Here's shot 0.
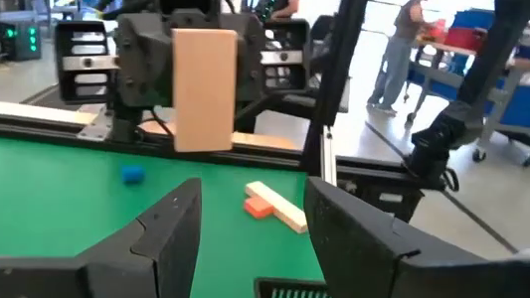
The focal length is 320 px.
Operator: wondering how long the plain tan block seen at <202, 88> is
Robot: 6.2 centimetres
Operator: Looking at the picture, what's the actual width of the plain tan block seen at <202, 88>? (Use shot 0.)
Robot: 3.2 centimetres
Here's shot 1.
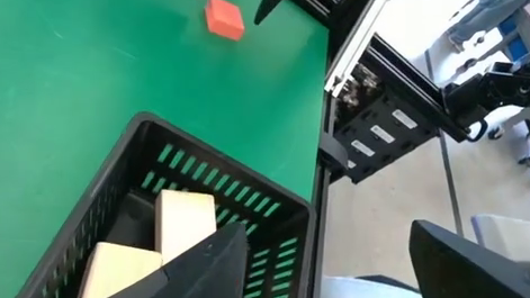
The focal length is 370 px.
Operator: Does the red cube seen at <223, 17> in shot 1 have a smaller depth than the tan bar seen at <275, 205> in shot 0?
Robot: yes
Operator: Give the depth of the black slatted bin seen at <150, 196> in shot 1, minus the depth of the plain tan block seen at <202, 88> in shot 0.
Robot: 4.6 centimetres
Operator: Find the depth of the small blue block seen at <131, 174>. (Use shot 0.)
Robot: 50.3 centimetres
